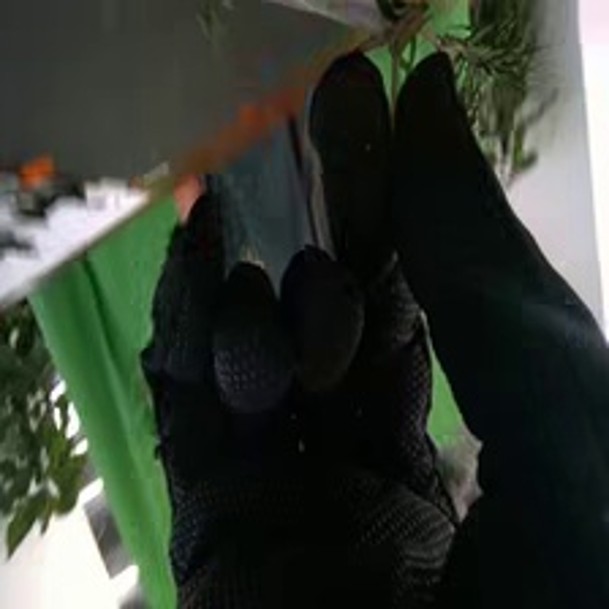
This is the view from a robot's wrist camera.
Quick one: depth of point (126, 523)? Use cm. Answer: 133.7 cm from the camera.
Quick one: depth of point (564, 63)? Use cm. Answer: 223.3 cm from the camera.
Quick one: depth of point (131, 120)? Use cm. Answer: 19.0 cm from the camera.
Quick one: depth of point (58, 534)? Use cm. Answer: 250.0 cm from the camera.
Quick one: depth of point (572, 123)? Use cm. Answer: 229.2 cm from the camera.
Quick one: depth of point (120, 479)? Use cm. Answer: 132.2 cm from the camera.
